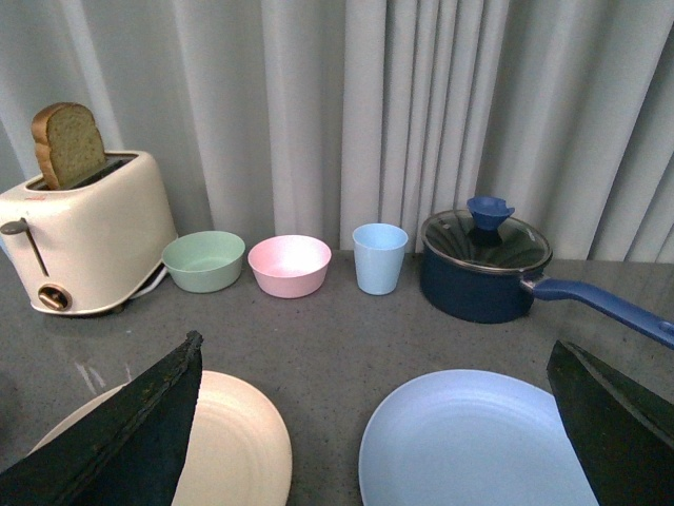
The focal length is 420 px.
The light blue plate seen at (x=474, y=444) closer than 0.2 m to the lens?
No.
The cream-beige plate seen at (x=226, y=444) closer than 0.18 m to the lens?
No.
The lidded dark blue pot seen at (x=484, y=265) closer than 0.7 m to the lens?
Yes.
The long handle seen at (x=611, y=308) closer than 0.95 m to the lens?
Yes.
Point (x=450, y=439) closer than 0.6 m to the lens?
Yes.
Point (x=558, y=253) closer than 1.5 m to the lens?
Yes.
